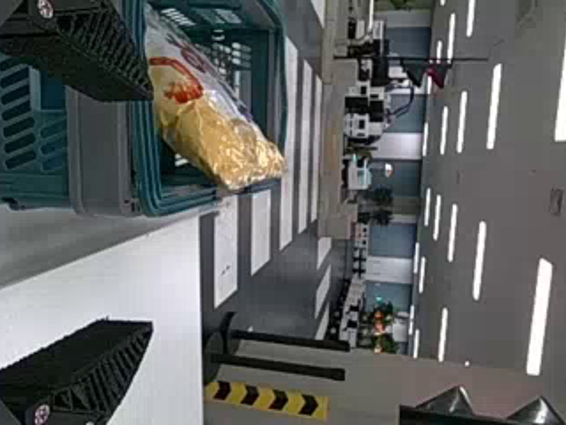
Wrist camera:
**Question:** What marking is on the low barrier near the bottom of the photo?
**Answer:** It has black and yellow hazard stripes.

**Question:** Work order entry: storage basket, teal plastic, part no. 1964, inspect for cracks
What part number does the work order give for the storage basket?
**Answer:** The work order gives part number 1964.

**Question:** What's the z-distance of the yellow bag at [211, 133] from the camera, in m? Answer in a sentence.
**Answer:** From where the picture was taken, the yellow bag at [211, 133] is about 0.30 meters away.

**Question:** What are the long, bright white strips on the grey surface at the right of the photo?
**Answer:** They are ceiling lights, seen sideways because the camera is turned.

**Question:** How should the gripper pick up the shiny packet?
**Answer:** It should grip the packet gently, since the thin wrapping could be crushed or torn.

